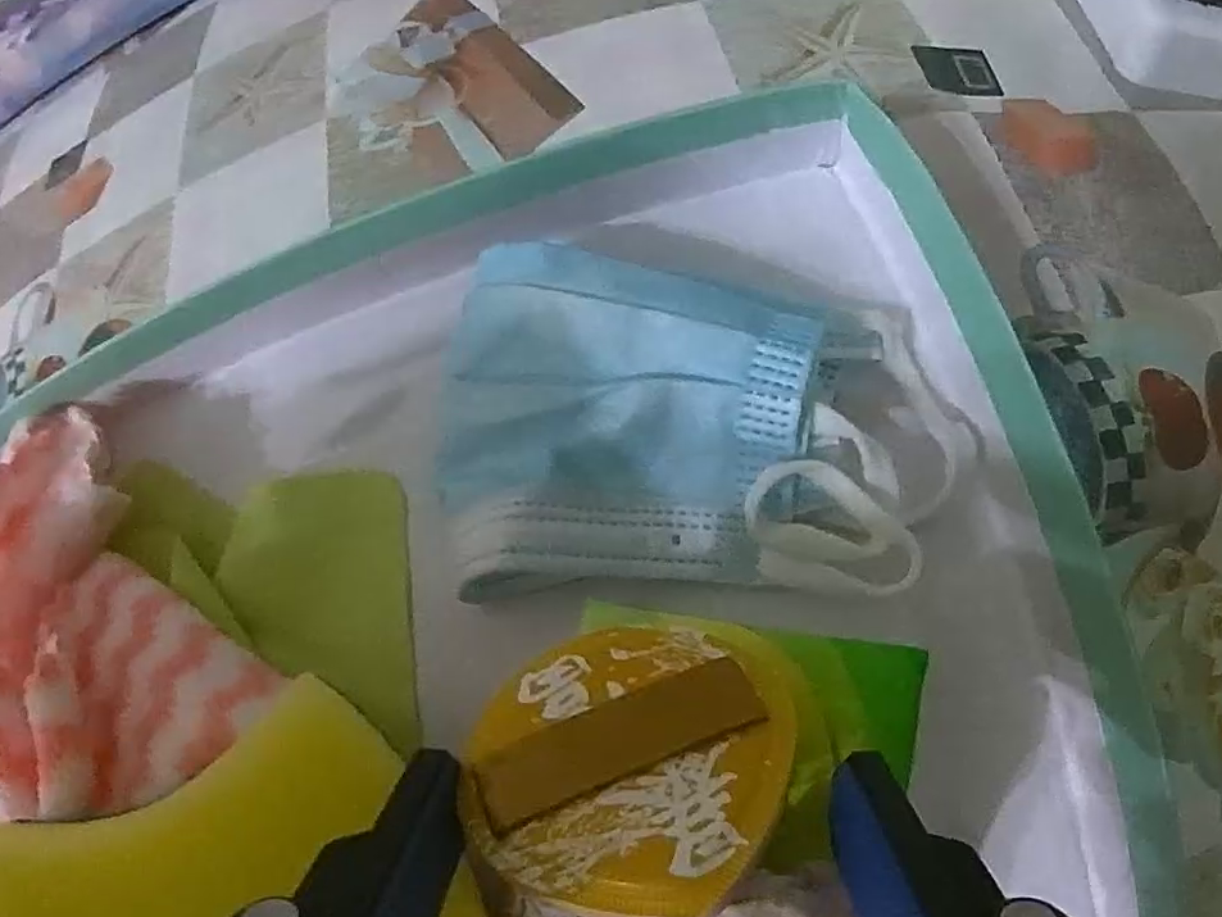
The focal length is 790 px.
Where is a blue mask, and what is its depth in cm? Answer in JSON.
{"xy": [628, 421], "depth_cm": 15.3}
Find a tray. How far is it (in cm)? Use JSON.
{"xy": [308, 362], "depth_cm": 19.3}
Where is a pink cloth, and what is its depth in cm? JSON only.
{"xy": [101, 693], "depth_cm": 13.8}
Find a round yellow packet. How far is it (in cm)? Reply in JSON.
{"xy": [650, 849], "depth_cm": 10.3}
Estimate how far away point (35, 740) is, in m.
0.129
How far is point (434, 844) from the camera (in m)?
0.099
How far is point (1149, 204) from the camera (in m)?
0.175
